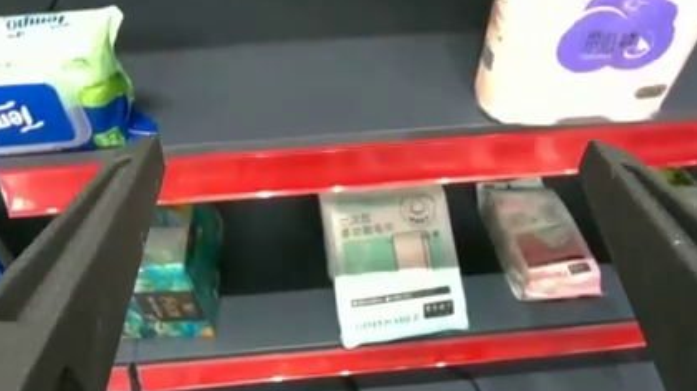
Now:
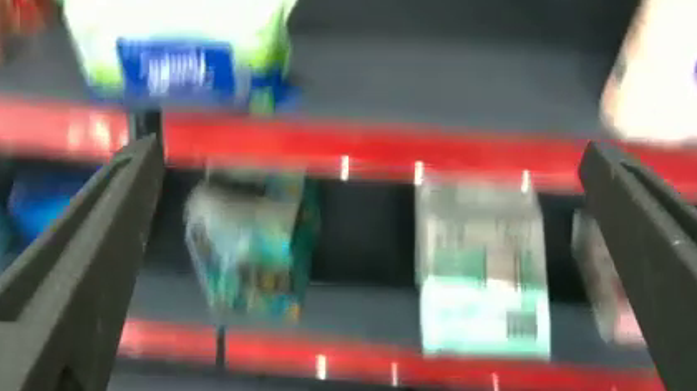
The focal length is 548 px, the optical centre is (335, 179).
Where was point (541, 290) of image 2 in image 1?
[453, 268]
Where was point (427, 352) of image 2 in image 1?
[348, 343]
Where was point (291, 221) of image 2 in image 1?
[183, 245]
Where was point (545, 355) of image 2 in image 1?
[464, 327]
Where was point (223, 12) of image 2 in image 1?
[35, 51]
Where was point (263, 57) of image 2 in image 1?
[97, 91]
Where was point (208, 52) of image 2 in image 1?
[26, 94]
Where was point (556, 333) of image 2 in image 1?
[472, 305]
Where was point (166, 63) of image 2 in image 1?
out of view
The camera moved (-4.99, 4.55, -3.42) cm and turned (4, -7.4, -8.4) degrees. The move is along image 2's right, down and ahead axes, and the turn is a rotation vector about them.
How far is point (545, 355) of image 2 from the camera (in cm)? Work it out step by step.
Same point in image 1: (464, 327)
Lens distortion: small
Corrected for the turn = (464, 327) rotated by (-4, 7.4, 8.4) degrees = (517, 399)
Shift in y = 399 − 355 = 44 px
Pixels from centre = 399 − 179 = 220 px
Depth = (focal length × move down − pixels from centre × move ahead) ÷ shift = (548 × 4.55 − 220 × (-3.42)) ÷ 44 = (2493.4 − (-752.4)) ÷ 44 = 3245.8 ÷ 44 = 73.8 cm
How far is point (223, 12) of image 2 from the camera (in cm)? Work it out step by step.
Same point in image 1: (35, 51)
Lens distortion: small
Corrected for the turn = (35, 51) rotated by (-4, 7.4, 8.4) degrees = (142, 62)
Shift in x = 142 − 223 = -81 px
Pixels from centre = 142 − 335 = -193 px
Depth = (focal length × move right − pixels from centre × move ahead) ÷ shift = (548 × (-4.99) − (-193) × (-3.42)) ÷ (-81) = (-2734.52 − 660.06) ÷ (-81) = -3394.58 ÷ (-81) = 41.9 cm
